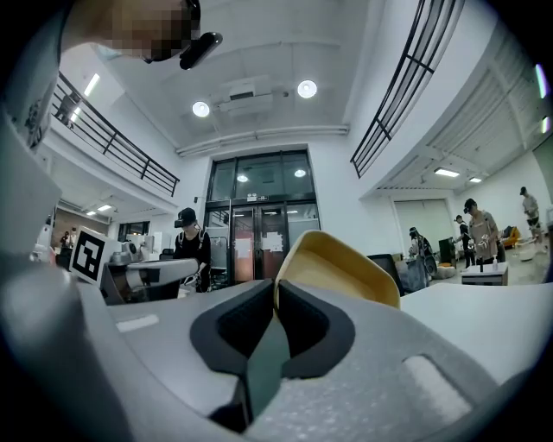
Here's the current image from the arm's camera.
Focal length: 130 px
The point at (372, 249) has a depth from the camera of 2.82 meters.
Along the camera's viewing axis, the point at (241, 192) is 4.01 meters out.
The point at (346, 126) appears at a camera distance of 3.40 meters.
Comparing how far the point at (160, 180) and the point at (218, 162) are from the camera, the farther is the point at (218, 162).
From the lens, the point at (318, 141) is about 3.84 meters away.
